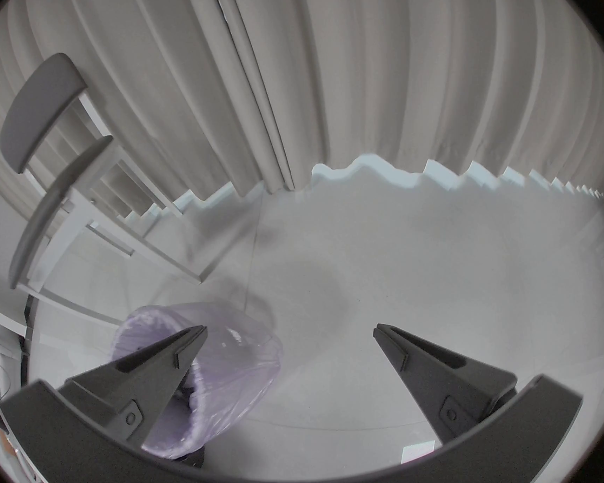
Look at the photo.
> How far away from the viewer does the surface at (x=273, y=106) sit (millimetres)?
About 361 millimeters.
> How far from the camera would you say the surface at (x=389, y=110) is (millimetres)?
About 421 millimeters.
> I need to know which is nearer the camera, the surface at (x=318, y=206) or the surface at (x=252, y=95).
The surface at (x=252, y=95).
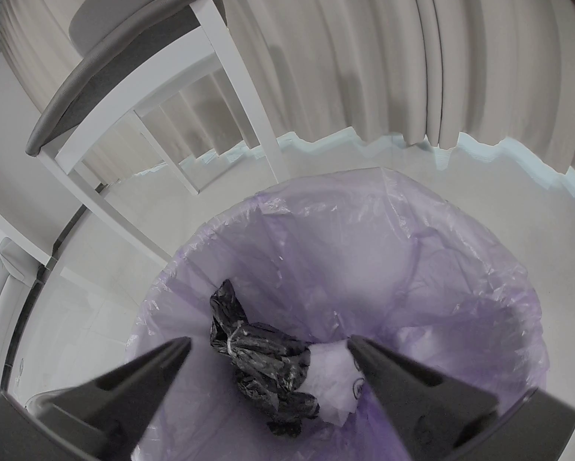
> How far away from the viewer does the surface at (x=408, y=108) sit (millimetres)?
About 396 millimeters.
> How far from the camera would you say the surface at (x=203, y=90) is (millimetres)?
About 599 millimeters.
> I need to know which is nearer the camera, the surface at (x=367, y=145) or the surface at (x=113, y=167).
The surface at (x=367, y=145).
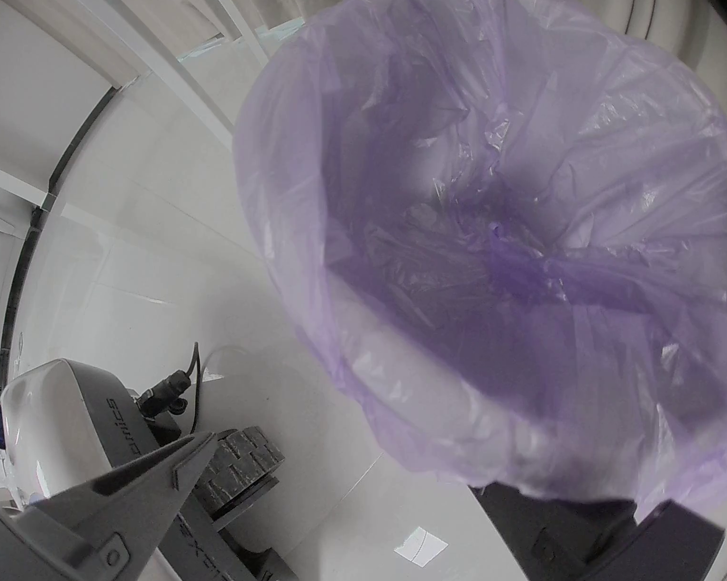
> How far away from the viewer does the surface at (x=240, y=490) sit (millimetres)?
About 143 millimeters.
> How far from the camera would you say the surface at (x=226, y=482) is (millimetres)?
About 142 millimeters.
> I need to know which is nearer the camera, the surface at (x=250, y=358) or the surface at (x=116, y=355).
The surface at (x=250, y=358).
